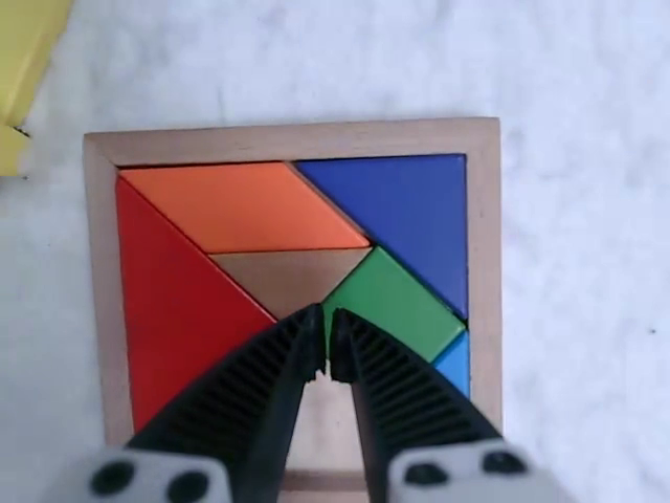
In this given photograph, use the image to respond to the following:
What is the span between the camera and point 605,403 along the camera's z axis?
0.144 m

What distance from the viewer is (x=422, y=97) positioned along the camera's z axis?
0.138 metres

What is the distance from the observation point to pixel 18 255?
0.151m

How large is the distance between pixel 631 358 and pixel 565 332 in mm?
21

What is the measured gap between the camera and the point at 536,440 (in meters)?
0.147

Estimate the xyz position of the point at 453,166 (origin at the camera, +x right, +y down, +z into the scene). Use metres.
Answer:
(0.034, -0.022, 0.132)

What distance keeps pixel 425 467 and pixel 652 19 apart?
136mm

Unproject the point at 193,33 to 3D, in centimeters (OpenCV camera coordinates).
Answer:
(-4.0, -6.2, 14.0)

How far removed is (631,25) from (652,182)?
0.146 feet

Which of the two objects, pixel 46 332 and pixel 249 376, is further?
pixel 46 332

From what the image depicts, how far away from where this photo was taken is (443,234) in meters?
0.134

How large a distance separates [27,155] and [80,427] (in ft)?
0.291

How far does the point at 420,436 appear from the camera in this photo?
8.3cm

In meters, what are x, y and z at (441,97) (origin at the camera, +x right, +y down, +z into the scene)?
(0.032, -0.042, 0.137)

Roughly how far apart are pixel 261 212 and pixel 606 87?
0.104m

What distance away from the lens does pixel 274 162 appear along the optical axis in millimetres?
135

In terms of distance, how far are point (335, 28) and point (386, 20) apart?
0.048 feet

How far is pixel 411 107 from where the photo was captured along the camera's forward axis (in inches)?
5.43

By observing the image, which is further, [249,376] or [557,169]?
[557,169]

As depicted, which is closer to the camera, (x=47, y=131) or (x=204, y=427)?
(x=204, y=427)

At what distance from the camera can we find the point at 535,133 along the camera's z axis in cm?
13.7
